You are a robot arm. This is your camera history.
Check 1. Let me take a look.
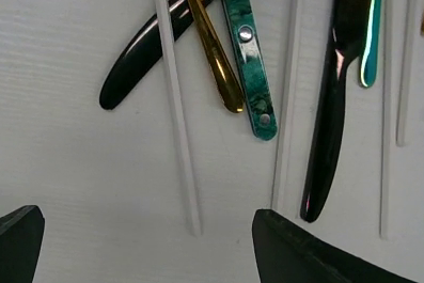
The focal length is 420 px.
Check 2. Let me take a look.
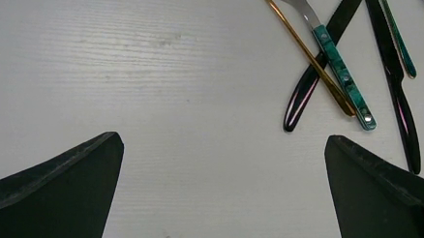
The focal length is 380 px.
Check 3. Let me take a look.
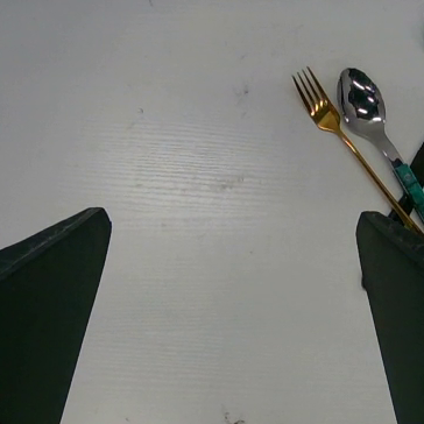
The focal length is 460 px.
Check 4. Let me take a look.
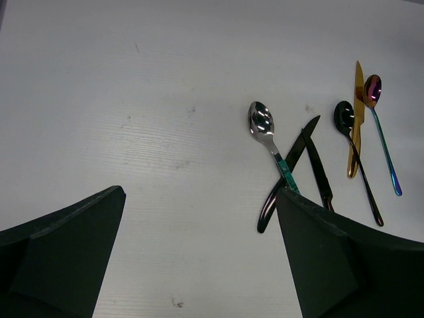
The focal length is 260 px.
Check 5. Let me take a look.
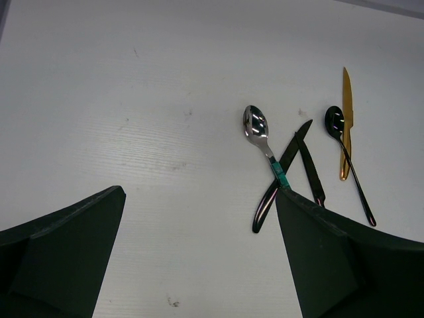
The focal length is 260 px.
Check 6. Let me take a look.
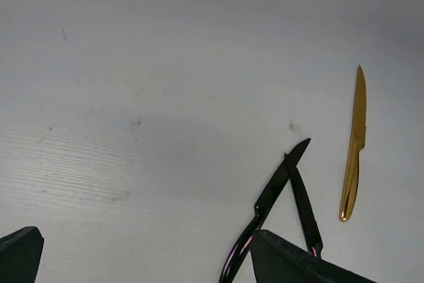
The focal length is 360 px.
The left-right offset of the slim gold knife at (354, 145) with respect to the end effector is 0.25 m right.
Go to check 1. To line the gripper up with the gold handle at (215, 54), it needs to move 0.03 m right.
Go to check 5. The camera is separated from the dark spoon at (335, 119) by 0.43 m.
